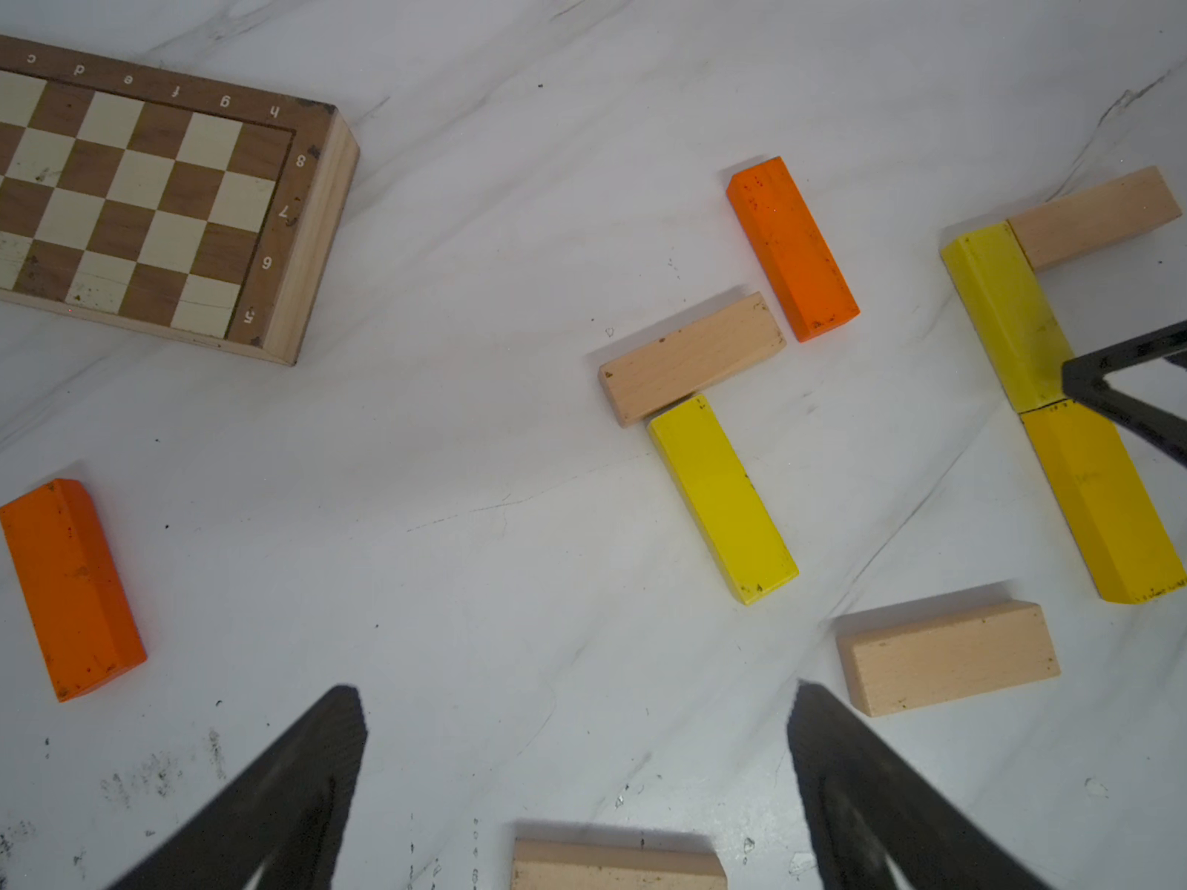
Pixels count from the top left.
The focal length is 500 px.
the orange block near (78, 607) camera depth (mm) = 220
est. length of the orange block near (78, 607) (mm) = 88
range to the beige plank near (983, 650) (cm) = 22.0
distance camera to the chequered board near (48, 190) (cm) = 23.7
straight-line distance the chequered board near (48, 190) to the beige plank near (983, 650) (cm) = 47.4
